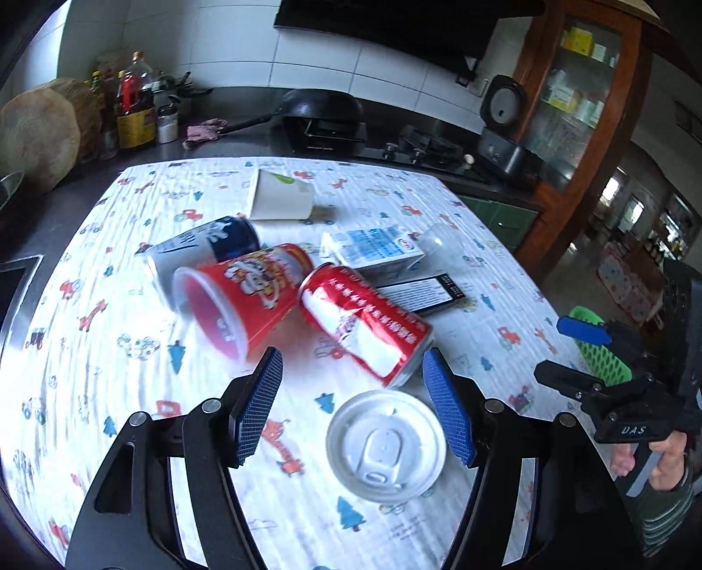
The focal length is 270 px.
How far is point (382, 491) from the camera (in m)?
0.153
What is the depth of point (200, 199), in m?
0.365
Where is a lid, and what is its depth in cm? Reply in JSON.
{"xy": [386, 444], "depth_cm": 18.4}
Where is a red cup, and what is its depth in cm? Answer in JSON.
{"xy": [237, 299], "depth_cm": 16.9}
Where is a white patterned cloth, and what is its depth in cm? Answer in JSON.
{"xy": [488, 339], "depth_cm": 29.8}
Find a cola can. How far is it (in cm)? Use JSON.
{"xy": [384, 337], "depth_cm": 19.4}
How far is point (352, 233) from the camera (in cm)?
30.8
